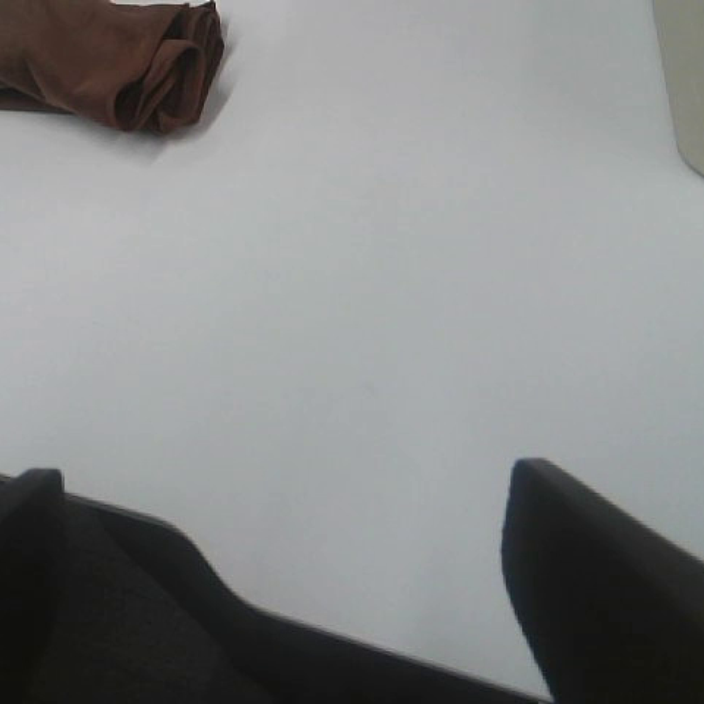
**Question:** Is the tool tip left of the cloth near (131,66)? (yes/no)
**Answer:** No

**Question:** How far away does the cloth near (131,66) sit from the point where this was shot in m? A rough figure will do. Answer in a sentence.
**Answer:** The estimated depth of the cloth near (131,66) from the camera is 0.45 metres.

